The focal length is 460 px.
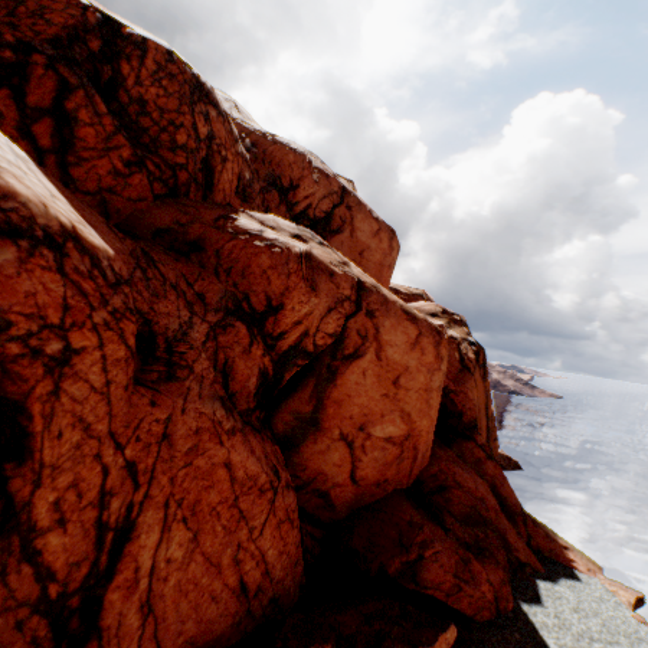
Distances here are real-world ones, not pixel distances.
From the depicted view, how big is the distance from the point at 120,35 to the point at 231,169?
6935mm

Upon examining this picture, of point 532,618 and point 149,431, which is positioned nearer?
point 149,431

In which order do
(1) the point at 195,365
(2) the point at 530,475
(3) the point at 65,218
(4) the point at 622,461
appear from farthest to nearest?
(4) the point at 622,461 → (2) the point at 530,475 → (1) the point at 195,365 → (3) the point at 65,218

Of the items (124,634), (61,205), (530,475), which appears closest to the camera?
(61,205)

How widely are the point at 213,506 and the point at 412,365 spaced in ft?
44.3

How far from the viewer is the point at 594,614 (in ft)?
71.8

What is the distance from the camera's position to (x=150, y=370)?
496 inches

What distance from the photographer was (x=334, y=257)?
22457mm

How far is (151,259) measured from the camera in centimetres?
1325

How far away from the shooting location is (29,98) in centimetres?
1420

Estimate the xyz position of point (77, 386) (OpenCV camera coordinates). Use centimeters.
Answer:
(-467, 119, 842)

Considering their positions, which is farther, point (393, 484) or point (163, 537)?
point (393, 484)

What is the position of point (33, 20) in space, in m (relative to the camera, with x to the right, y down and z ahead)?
(-9.50, -9.87, 14.98)

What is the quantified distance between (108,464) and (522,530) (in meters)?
26.4

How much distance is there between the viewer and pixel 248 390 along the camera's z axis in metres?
16.0

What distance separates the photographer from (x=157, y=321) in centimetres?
1247

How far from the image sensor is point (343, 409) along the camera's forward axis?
20.7 meters

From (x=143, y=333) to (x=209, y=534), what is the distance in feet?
19.2

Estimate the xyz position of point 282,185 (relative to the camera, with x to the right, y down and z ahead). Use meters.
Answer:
(-2.76, -9.05, 30.43)

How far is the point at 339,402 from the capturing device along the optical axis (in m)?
20.6

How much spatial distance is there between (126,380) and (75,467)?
2.15 m

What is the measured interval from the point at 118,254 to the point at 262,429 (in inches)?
338

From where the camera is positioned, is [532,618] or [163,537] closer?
[163,537]
